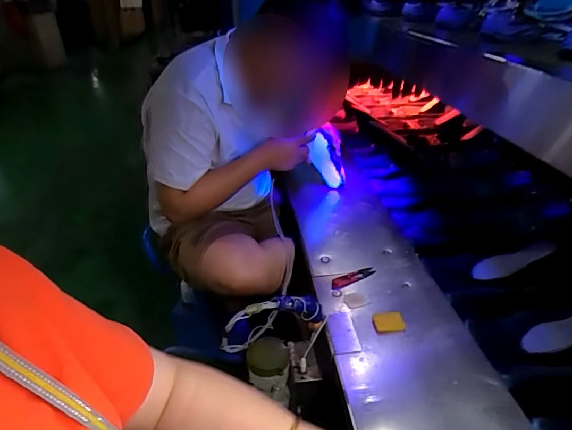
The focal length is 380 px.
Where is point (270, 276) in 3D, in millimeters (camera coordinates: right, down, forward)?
(-34, 132, 828)

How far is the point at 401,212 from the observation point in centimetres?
108.2

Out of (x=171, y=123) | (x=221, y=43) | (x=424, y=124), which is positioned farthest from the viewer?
(x=424, y=124)

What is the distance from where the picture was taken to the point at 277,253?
2.979ft

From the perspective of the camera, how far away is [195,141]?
2.780 feet

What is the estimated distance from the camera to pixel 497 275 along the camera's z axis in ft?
2.758

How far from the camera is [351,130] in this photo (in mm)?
1764

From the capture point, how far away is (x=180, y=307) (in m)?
1.303

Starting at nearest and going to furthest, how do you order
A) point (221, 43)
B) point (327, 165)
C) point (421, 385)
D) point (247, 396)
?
point (247, 396) < point (421, 385) < point (221, 43) < point (327, 165)

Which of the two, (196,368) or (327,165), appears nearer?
(196,368)

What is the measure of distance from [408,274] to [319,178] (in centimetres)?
40.2

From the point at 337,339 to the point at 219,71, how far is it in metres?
0.650

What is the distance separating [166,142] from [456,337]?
0.693 meters

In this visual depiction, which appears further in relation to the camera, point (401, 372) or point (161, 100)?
point (161, 100)

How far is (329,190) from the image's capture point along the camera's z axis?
1.106 m

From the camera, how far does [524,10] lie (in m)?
1.111

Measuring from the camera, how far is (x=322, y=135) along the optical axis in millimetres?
1005

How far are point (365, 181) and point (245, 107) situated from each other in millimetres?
452

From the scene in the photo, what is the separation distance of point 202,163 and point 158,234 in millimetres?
373

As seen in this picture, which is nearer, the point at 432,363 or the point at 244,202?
the point at 432,363

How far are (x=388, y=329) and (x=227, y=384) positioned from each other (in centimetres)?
38.2

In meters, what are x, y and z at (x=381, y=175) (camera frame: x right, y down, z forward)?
(0.317, -0.132, 1.278)

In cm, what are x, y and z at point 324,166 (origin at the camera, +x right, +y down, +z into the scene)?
(10.5, -13.3, 106.7)
